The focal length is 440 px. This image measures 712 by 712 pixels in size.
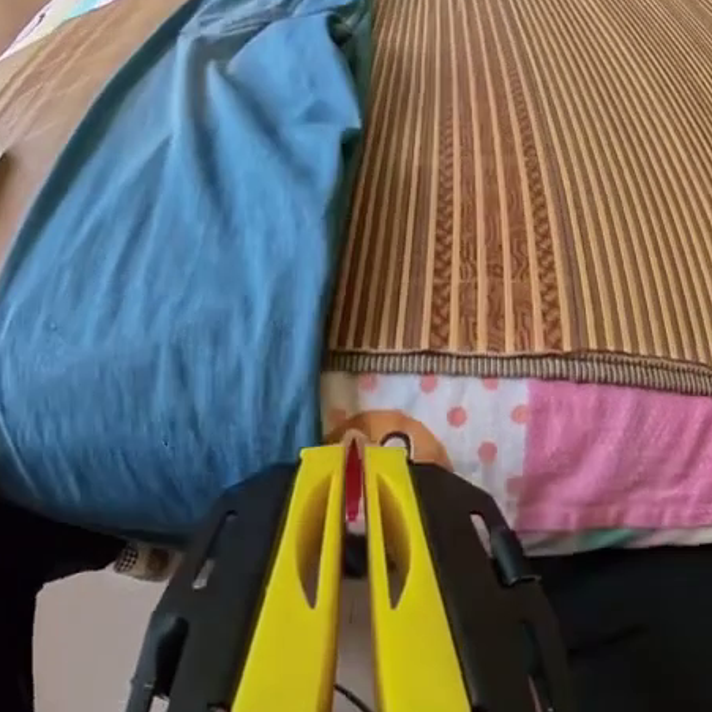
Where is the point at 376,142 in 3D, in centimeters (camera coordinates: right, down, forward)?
(1.3, -13.7, 27.3)

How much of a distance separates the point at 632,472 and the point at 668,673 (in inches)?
3.83

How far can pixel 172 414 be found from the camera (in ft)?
0.649

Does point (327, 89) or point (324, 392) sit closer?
point (324, 392)

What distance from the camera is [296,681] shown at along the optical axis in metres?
0.054

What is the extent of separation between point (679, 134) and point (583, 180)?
0.326 feet

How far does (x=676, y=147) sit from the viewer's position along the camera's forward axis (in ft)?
0.758

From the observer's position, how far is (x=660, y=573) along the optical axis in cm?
16.1

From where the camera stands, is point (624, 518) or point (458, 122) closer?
point (624, 518)

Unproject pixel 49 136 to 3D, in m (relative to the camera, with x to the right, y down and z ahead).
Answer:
(-0.321, -0.258, 0.394)

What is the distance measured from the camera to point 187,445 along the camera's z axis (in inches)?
7.72

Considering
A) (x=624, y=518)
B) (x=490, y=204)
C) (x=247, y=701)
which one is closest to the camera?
(x=247, y=701)

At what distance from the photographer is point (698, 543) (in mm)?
162

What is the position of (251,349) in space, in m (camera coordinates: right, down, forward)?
(-0.046, -0.004, 0.195)

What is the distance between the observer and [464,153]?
9.91 inches

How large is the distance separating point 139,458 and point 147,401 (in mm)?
29

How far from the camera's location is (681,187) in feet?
0.702

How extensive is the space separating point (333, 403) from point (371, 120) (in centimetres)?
20.3

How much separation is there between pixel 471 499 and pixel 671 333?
14.8 cm

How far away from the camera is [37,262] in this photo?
0.261 metres

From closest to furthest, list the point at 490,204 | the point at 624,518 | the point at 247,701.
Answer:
the point at 247,701 → the point at 624,518 → the point at 490,204

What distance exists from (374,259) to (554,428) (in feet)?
0.387

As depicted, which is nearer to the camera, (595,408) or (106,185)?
(595,408)
